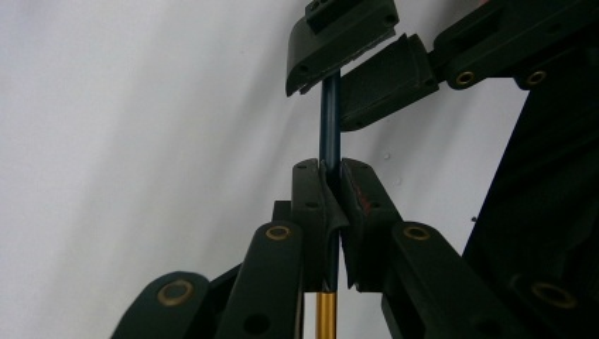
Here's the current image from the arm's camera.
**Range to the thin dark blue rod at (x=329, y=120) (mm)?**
approximately 91 millimetres

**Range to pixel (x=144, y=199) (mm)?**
approximately 162 millimetres

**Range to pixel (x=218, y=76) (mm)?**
approximately 159 millimetres

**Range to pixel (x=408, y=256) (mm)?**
approximately 62 millimetres

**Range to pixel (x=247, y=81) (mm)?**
approximately 159 millimetres

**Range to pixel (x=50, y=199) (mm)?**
approximately 161 millimetres

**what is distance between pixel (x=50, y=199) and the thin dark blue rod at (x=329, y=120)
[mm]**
approximately 161 millimetres

